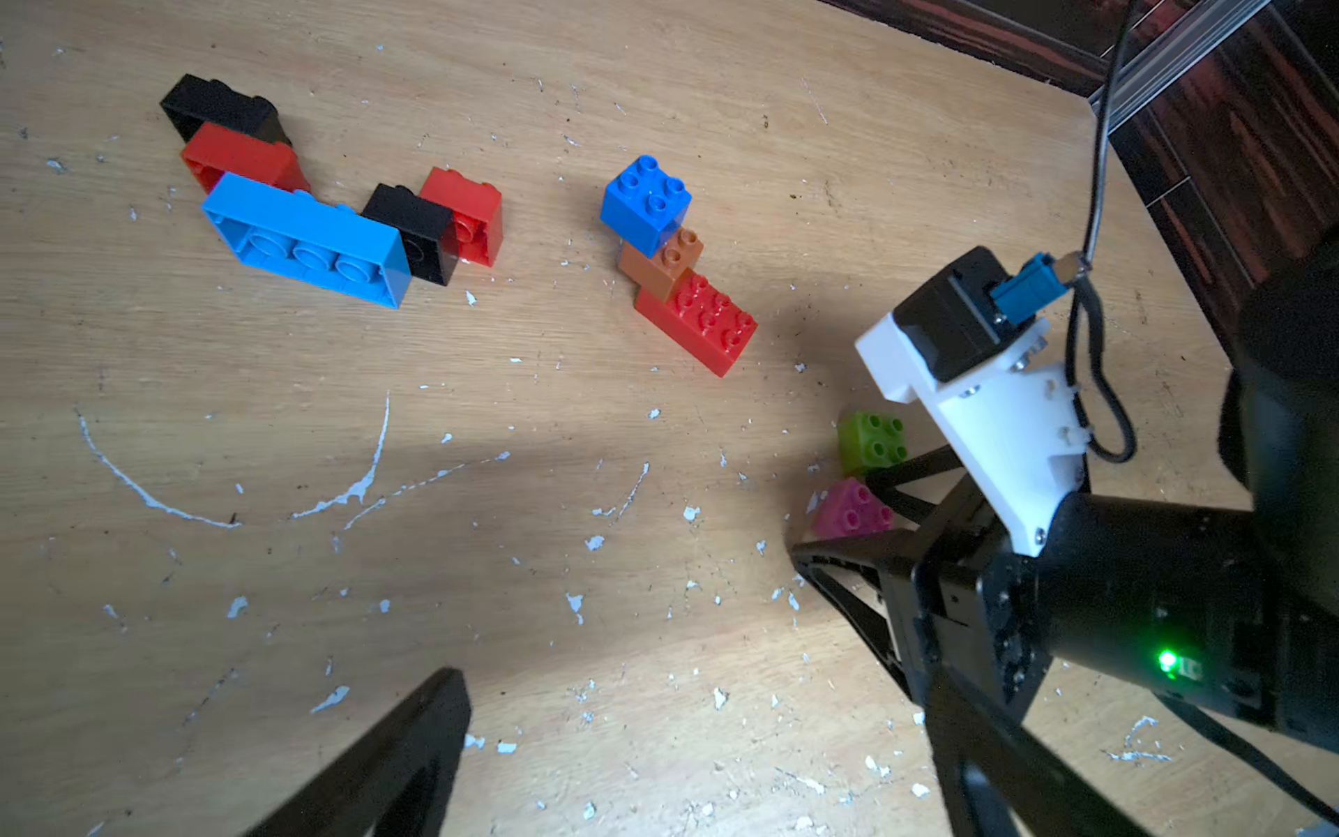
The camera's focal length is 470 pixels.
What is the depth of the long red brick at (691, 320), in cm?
24.9
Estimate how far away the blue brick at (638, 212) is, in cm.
22.3
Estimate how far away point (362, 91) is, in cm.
25.6
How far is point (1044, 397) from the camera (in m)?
0.153
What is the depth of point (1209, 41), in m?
0.533
